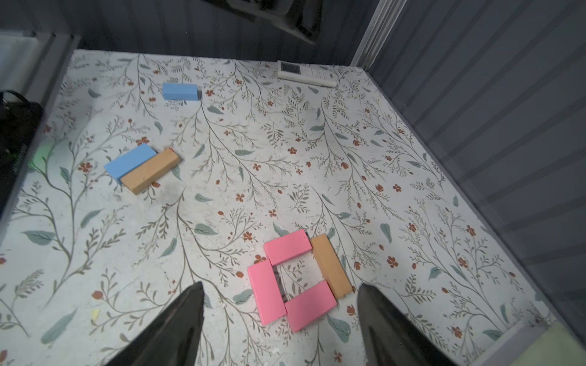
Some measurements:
Report the longest visible dimension of one of the blocks. Report lengths in cm. -> around 6.3 centimeters
